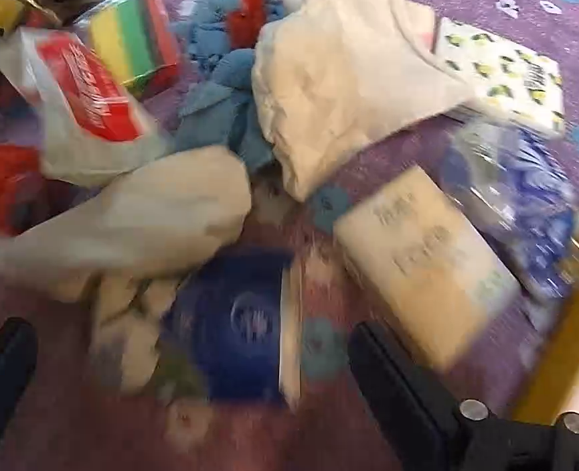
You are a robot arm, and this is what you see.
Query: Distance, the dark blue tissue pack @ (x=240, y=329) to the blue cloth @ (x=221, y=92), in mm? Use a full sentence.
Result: From the dark blue tissue pack @ (x=240, y=329) to the blue cloth @ (x=221, y=92) it is 94 mm.
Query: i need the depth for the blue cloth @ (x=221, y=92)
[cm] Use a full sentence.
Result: The camera sees the blue cloth @ (x=221, y=92) at a depth of 16.0 cm.
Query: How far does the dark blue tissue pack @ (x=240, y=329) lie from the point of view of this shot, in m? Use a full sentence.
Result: The distance between the lens and the dark blue tissue pack @ (x=240, y=329) is 0.138 m.
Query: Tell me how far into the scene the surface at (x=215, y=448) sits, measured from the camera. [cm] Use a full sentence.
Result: In camera coordinates, the surface at (x=215, y=448) has a depth of 13.6 cm.
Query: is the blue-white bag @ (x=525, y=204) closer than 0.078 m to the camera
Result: no
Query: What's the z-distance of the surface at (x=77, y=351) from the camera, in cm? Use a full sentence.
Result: In camera coordinates, the surface at (x=77, y=351) has a depth of 14.8 cm.
